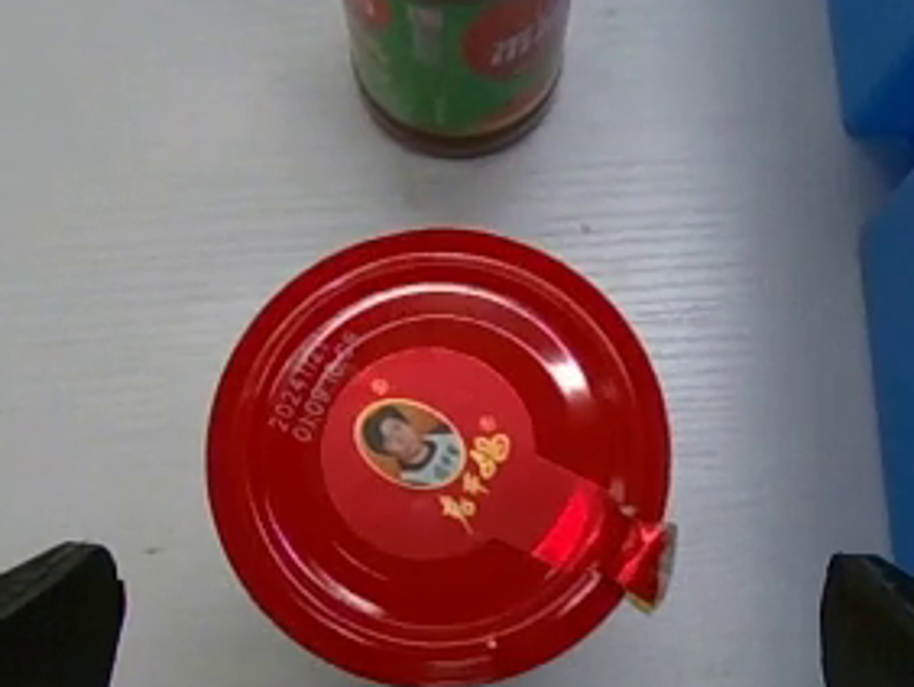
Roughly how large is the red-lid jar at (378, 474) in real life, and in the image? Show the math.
Physical size ≈ 6.5 cm
Opposite edges: (214, 515), (664, 403)
Size in the image = √((664 − 214)² + (515 − 403)²) = 464 px
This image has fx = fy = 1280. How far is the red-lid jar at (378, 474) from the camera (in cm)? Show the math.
Distance = focal length × physical size ÷ size in the image = 1280 × 6.5 ÷ 464 = 17.9 cm
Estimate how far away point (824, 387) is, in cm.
32.1
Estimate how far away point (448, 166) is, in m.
0.33
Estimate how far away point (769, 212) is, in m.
0.33
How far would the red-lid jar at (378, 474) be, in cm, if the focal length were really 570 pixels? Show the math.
Distance = focal length × physical size ÷ size in the image = 570 × 6.5 ÷ 464 = 8.0 cm
